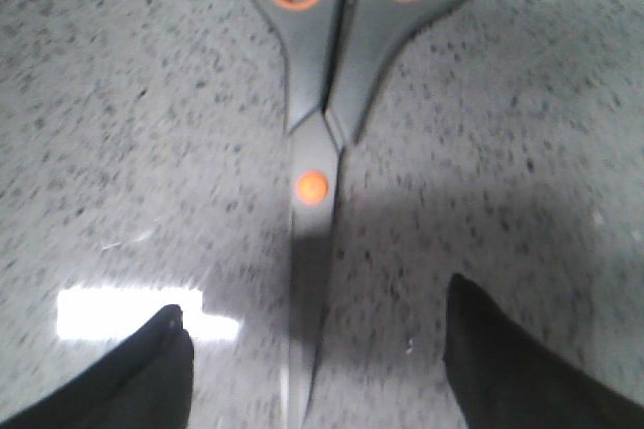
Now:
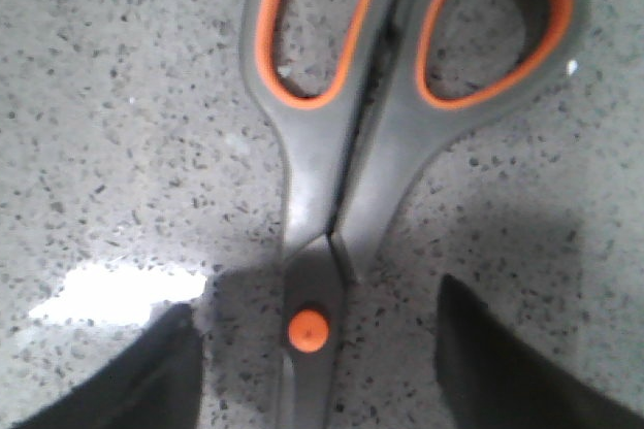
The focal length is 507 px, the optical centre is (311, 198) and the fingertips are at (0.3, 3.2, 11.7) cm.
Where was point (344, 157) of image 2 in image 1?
[330, 49]
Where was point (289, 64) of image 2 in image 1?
out of view
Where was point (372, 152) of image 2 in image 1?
[351, 41]
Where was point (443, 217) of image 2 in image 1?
[412, 94]
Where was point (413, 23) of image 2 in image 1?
out of view
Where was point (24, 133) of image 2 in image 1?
[81, 54]
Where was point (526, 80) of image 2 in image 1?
out of view
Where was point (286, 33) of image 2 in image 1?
out of view
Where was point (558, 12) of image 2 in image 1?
out of view
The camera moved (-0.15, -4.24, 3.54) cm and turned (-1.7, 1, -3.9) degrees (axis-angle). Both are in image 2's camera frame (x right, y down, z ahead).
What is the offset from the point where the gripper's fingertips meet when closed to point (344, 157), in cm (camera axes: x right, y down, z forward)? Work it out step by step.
In image 1: (330, 49)
Lens distortion: small
Corrected for the turn = (330, 49) rotated by (1.7, -1, 3.9) degrees = (332, 34)
Disparity in y = 34 - 157 = -123 px
Pixels from centre = 34 - 198 = -164 px
Depth = (focal length * move down - pixels from centre * move ahead) / disparity = (507 * (-4.24) - (-164) * 3.54) / (-123) = (-2149.68 - (-580.56)) / (-123) = -1569.12 / (-123) = 12.8 cm
Right of the camera = (x - centre x) * depth / focal length = (344 - 311) * 12.8 / 507 = 0.8 cm
Down from the camera = (y - centre y) * depth / focal length = (157 - 198) * 12.8 / 507 = -1.0 cm
From the fingertips = (right, down, depth) - fingertips = (0.8, -1.0, 12.8) - (0.3, 3.2, 11.7) = (0.5, -4.2, 1.1) cm
Between the fingers? no
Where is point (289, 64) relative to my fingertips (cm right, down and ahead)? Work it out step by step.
In image 1: out of view, so can't triangulate
Depth: about 13.2 cm
Right of the camera = (x - centre x) * depth / focal length = (289 - 311) * 13.2 / 507 = -0.6 cm
Down from the camera = (y - centre y) * depth / focal length = (64 - 198) * 13.2 / 507 = -3.5 cm
From the fingertips = (right, down, depth) - fingertips = (-0.6, -3.5, 13.2) - (0.3, 3.2, 11.7) = (-0.9, -6.7, 1.5) cm
Between the fingers? no
